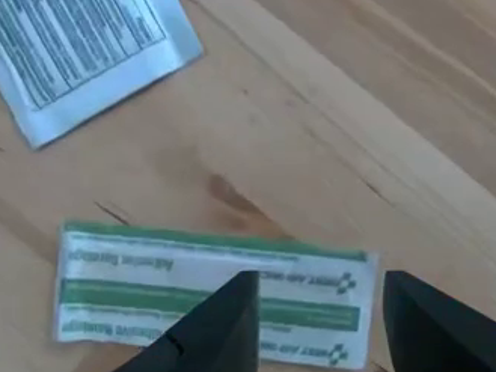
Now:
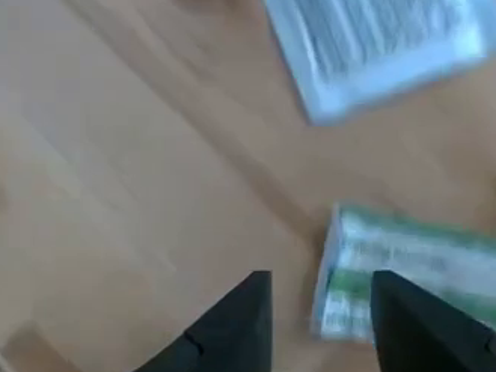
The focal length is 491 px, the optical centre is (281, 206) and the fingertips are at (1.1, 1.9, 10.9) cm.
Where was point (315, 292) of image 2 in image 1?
[54, 303]
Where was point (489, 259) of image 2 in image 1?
[211, 256]
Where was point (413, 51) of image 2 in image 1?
[112, 71]
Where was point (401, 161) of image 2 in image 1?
[118, 174]
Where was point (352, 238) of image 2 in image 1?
[78, 251]
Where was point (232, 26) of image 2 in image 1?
out of view
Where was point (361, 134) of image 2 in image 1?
[78, 154]
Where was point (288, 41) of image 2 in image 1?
[0, 76]
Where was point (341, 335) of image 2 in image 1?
[83, 340]
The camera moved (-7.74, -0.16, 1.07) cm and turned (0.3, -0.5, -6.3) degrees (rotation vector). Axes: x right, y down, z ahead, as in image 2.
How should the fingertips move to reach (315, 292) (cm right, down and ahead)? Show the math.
In image 1: (54, 303)
Lens distortion: small
Without the rotation = (54, 303) rotated by (-0.3, 0.5, 6.3) degrees = (50, 280)
Disparity in x = 50 - 315 = -265 px
Pixels from centre = 50 - 281 = -231 px
Depth = (focal length * move right - pixels from centre * move ahead) / disparity = (491 * (-7.74) - (-231) * 1.07) / (-265) = (-3800.34 - (-247.17)) / (-265) = -3553.17 / (-265) = 13.4 cm
Right of the camera = (x - centre x) * depth / focal length = (315 - 281) * 13.4 / 491 = 0.9 cm
Down from the camera = (y - centre y) * depth / focal length = (292 - 206) * 13.4 / 491 = 2.3 cm
From the fingertips = (right, down, depth) - fingertips = (0.9, 2.3, 13.4) - (1.1, 1.9, 10.9) = (-0.2, 0.4, 2.5) cm
Between the fingers? no
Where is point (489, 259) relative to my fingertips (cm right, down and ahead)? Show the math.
In image 1: (211, 256)
Lens distortion: small
Without the rotation = (211, 256) rotated by (-0.3, 0.5, 6.3) degrees = (210, 251)
Disparity in x = 210 - 489 = -279 px
Pixels from centre = 210 - 281 = -71 px
Depth = (focal length * move right - pixels from centre * move ahead) / disparity = (491 * (-7.74) - (-71) * 1.07) / (-279) = (-3800.34 - (-75.97)) / (-279) = -3724.37 / (-279) = 13.3 cm
Right of the camera = (x - centre x) * depth / focal length = (489 - 281) * 13.3 / 491 = 5.6 cm
Down from the camera = (y - centre y) * depth / focal length = (259 - 206) * 13.3 / 491 = 1.4 cm
From the fingertips = (right, down, depth) - fingertips = (5.6, 1.4, 13.3) - (1.1, 1.9, 10.9) = (4.5, -0.5, 2.4) cm
Between the fingers? no
